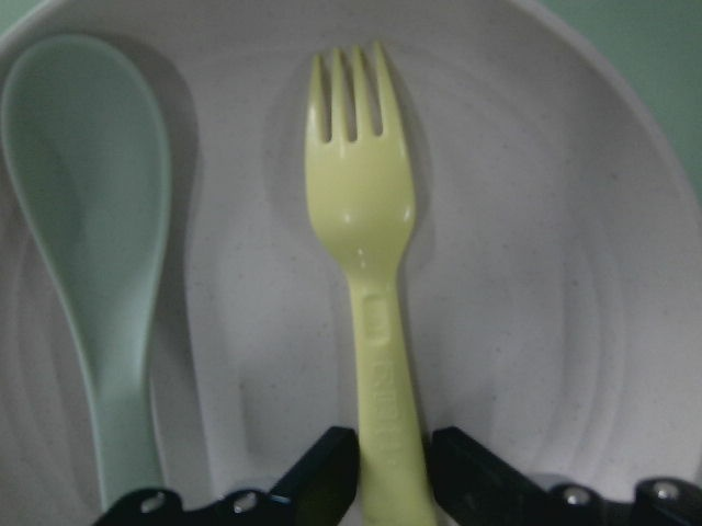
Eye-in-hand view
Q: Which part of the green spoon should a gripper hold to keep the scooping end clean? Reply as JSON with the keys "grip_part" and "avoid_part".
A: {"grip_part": "handle", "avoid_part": "bowl"}
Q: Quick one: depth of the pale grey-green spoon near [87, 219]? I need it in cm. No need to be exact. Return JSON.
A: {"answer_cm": 13}
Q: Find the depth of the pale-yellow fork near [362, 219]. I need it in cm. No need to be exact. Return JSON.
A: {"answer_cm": 12}
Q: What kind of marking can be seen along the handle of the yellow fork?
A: Molded lettering
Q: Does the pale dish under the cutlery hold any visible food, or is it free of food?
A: Free of food
